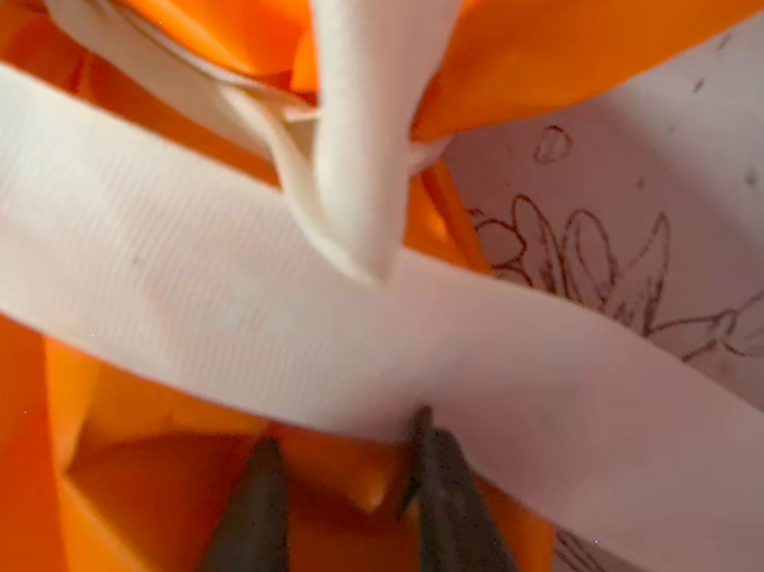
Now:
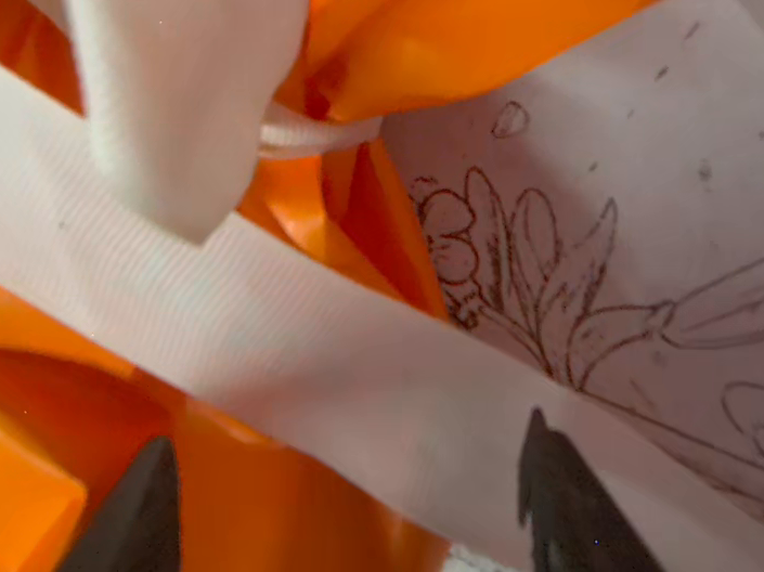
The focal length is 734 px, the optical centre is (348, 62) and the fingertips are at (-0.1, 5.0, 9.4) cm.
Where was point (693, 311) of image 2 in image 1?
[754, 317]
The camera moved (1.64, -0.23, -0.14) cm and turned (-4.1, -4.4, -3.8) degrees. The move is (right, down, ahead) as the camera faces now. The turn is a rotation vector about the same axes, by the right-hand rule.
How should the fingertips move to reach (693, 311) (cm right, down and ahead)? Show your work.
Same point in image 1: (754, 317)
Lens distortion: small
With the camera's turn undone = (754, 317) rotated by (4.1, 4.4, 3.8) degrees = (803, 298)
Disparity in x = 803 - 693 = 110 px
Pixels from centre = 803 - 348 = 455 px
Depth = (focal length * move right - pixels from centre * move ahead) / disparity = (734 * 1.64 - 455 * (-0.14)) / 110 = (1203.76 - (-63.7)) / 110 = 1267.46 / 110 = 11.5 cm
Right of the camera ~ 5.4 cm
Down from the camera ~ 3.7 cm
From the fingertips = (right, down, depth) - fingertips = (5.4, 3.7, 11.5) - (-0.1, 5.0, 9.4) = (5.5, -1.3, 2.1) cm
Between the fingers? no
